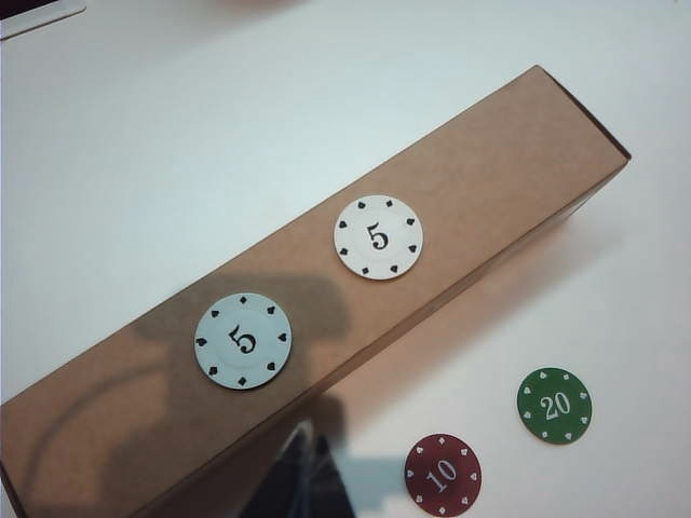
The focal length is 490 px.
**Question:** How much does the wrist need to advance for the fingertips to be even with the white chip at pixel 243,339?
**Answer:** 0.092 m.

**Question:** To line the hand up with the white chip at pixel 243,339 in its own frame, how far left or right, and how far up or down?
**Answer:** 0.036 m left, then 0.044 m down.

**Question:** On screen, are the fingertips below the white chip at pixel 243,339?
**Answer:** Yes.

